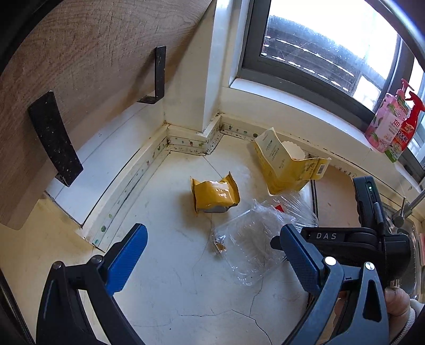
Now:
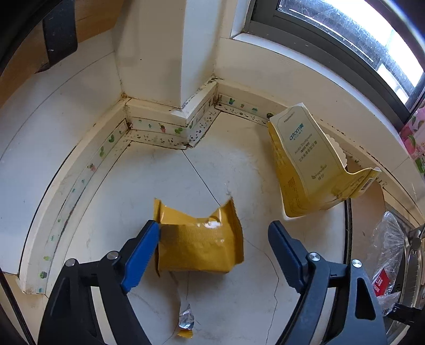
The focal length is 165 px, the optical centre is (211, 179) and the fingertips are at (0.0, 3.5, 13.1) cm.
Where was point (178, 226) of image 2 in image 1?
[206, 182]
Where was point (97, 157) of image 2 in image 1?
[151, 157]
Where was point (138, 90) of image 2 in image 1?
[175, 119]
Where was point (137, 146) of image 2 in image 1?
[175, 153]
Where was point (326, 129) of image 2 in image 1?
[294, 140]
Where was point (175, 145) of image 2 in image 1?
[198, 153]
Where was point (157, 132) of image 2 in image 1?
[187, 145]
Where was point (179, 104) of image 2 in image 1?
[201, 129]
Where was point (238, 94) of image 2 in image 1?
[234, 123]
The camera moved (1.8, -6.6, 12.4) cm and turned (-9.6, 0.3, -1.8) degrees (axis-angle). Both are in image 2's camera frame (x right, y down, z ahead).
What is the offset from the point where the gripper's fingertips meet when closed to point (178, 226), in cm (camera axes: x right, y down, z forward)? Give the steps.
Match in image 1: (206, 182)
Lens distortion: small
With the camera's turn undone = (206, 182) rotated by (9.6, -0.3, 1.8) degrees = (205, 154)
Disparity in y = 154 - 226 = -72 px
Pixels from centre = 154 - 179 = -25 px
Depth = (focal length * move down - pixels from centre * move ahead) / disparity = (165 * (-6.6) - (-25) * 12.4) / (-72) = (-1089 - (-310)) / (-72) = -779 / (-72) = 10.8 cm
Right of the camera = (x - centre x) * depth / focal length = (178 - 211) * 10.8 / 165 = -2.2 cm
Down from the camera = (y - centre y) * depth / focal length = (226 - 179) * 10.8 / 165 = 3.1 cm
From the fingertips = (right, down, depth) - fingertips = (-2.2, 3.1, 10.8) - (0.0, 3.5, 13.1) = (-2.2, -0.4, -2.3) cm
Would closing now pinch that exact spot? maybe
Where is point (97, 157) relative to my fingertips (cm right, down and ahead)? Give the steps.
Match in image 1: (151, 157)
Lens distortion: too large to triangulate
Depth ≈ 15.0 cm
Right of the camera ≈ -12.8 cm
Down from the camera ≈ -2.5 cm
From the fingertips = (right, down, depth) - fingertips = (-12.8, -2.5, 15.0) - (0.0, 3.5, 13.1) = (-12.8, -6.0, 1.9) cm
Would closing now pinch that exact spot? no
